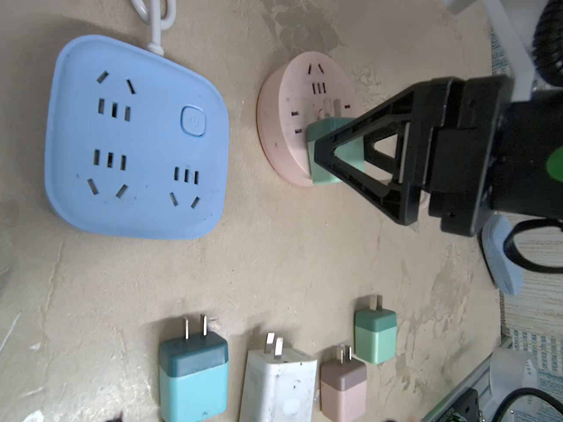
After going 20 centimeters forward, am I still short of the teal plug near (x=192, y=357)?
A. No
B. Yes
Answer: A
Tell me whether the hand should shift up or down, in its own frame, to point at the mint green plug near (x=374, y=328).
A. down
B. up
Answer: A
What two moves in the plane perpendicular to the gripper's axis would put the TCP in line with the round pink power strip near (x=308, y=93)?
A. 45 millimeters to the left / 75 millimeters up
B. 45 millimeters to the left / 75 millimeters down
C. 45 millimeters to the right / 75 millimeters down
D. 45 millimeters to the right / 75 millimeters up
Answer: D
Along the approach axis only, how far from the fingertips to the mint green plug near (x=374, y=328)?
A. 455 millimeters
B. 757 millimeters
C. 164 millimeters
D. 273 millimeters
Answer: C
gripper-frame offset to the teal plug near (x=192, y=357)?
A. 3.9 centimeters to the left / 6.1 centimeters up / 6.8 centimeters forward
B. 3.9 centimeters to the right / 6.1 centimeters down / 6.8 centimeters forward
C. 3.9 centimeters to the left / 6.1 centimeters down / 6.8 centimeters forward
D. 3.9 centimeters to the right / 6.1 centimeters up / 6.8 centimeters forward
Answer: C
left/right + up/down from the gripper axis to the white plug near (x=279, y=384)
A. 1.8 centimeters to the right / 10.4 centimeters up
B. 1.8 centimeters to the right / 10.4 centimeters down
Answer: B
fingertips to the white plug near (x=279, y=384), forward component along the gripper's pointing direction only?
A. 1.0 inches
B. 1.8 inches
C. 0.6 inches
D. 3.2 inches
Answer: D
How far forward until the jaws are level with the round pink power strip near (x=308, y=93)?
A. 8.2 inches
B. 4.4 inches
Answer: A
